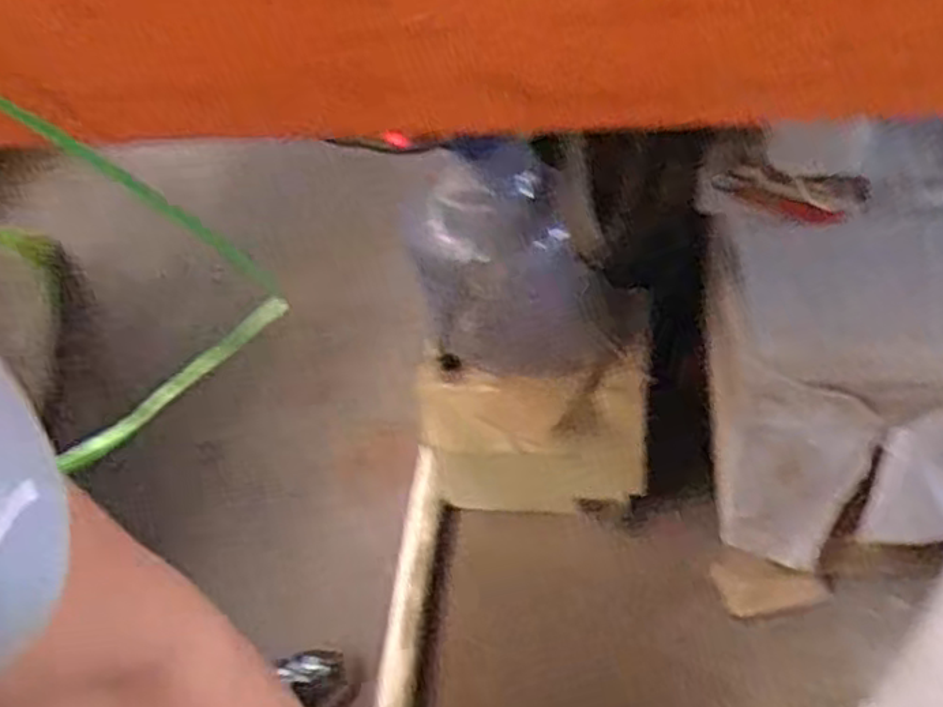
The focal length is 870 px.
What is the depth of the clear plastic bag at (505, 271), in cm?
102.8
